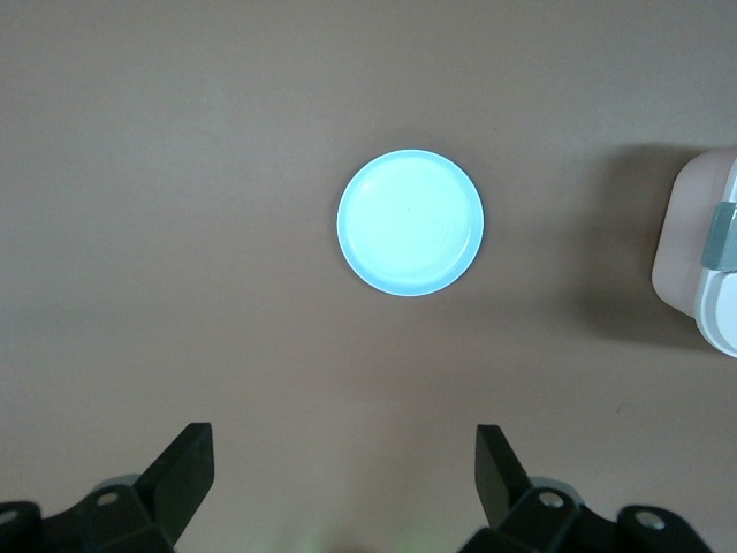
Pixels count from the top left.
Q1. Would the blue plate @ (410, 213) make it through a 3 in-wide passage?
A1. nope

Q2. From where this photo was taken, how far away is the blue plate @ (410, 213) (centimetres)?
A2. 57.8 cm

